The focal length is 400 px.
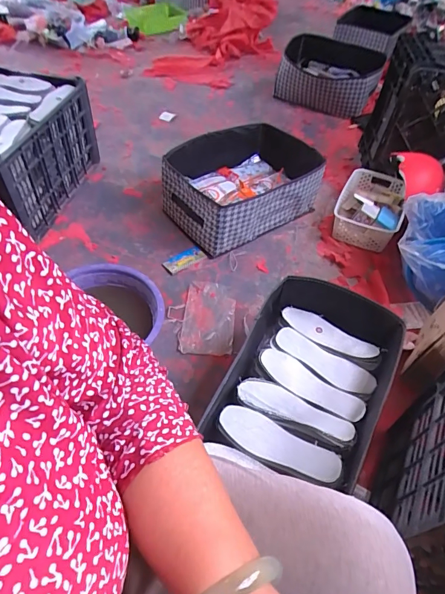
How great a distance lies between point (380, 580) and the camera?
0.288m

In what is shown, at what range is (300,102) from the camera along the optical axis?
172.9 cm

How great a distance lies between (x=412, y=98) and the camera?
3.889 ft

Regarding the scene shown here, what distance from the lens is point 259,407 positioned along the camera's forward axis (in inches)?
29.82

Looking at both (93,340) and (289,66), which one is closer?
(93,340)

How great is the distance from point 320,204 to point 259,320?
0.683m

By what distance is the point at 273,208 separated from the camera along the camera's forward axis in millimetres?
1140

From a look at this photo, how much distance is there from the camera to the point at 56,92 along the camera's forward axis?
1316mm

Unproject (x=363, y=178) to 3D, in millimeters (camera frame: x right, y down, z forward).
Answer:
(465, -393, 1316)

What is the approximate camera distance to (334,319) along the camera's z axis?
905mm

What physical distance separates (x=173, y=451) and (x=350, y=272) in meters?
0.970

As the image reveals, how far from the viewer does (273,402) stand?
2.502ft

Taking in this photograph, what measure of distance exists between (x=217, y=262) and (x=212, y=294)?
0.441 ft

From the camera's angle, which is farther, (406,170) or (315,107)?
(315,107)

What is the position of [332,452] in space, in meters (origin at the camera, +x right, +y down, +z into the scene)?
(0.196, 0.277, 0.706)

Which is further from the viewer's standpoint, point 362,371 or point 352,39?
point 352,39

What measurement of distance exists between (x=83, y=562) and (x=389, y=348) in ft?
2.552

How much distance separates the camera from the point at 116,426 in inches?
11.30

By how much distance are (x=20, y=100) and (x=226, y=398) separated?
118.3 centimetres

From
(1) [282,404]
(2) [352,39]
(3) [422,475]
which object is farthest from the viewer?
(2) [352,39]

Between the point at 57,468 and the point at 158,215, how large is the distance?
114.7cm

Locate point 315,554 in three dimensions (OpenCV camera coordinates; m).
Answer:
(0.070, 0.195, 0.302)

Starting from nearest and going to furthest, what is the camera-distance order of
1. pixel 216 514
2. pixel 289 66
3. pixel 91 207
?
pixel 216 514 < pixel 91 207 < pixel 289 66
